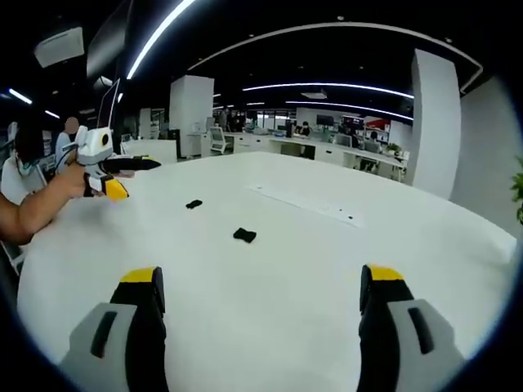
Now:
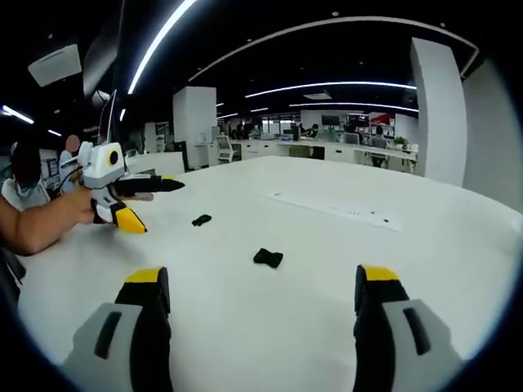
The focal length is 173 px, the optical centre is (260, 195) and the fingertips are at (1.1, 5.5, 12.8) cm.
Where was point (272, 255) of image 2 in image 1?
[247, 233]
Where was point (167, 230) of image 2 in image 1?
[160, 210]
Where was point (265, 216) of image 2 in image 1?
[248, 205]
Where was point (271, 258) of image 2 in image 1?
[247, 235]
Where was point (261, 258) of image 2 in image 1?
[239, 235]
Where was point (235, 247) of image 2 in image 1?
[220, 230]
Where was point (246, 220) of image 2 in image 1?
[231, 207]
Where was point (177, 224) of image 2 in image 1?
[170, 206]
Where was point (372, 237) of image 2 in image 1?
[338, 232]
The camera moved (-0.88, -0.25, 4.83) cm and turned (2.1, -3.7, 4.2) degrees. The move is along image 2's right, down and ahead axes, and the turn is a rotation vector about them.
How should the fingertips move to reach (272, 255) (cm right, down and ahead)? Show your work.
Match in image 1: (247, 233)
Lens distortion: too large to triangulate
Estimated depth ≈ 18.2 cm
Right of the camera ≈ 1.3 cm
Down from the camera ≈ 6.6 cm
Offset = (right, down, depth) - fingertips = (1.3, 6.6, 18.2) - (1.1, 5.5, 12.8) = (0.2, 1.1, 5.4) cm
Between the fingers? no
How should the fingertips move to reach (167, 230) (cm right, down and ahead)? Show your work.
Match in image 1: (160, 210)
Lens distortion: too large to triangulate
Estimated depth ≈ 24.4 cm
Right of the camera ≈ -14.9 cm
Down from the camera ≈ 5.7 cm
Offset = (right, down, depth) - fingertips = (-14.9, 5.7, 24.4) - (1.1, 5.5, 12.8) = (-16.0, 0.2, 11.6) cm
Between the fingers? no
